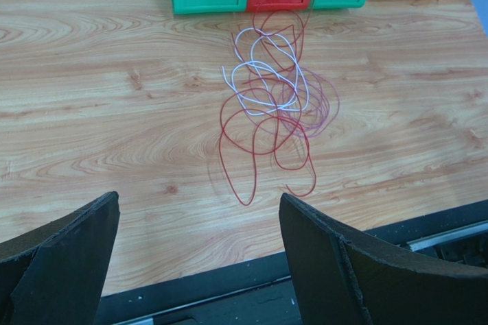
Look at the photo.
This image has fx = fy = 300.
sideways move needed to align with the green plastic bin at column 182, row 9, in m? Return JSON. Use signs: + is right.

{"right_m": -0.030}

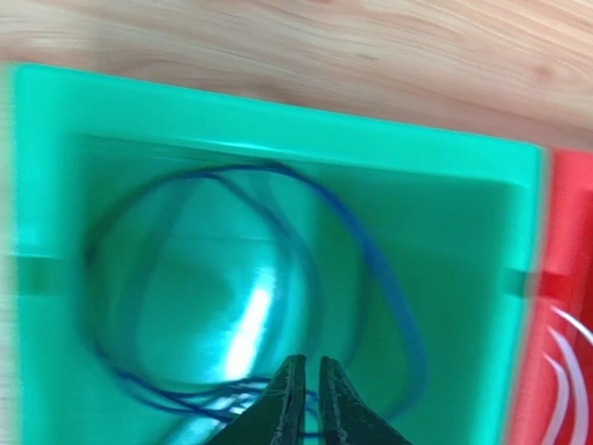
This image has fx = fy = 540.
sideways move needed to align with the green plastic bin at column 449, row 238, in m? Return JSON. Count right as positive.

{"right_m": 0.040}

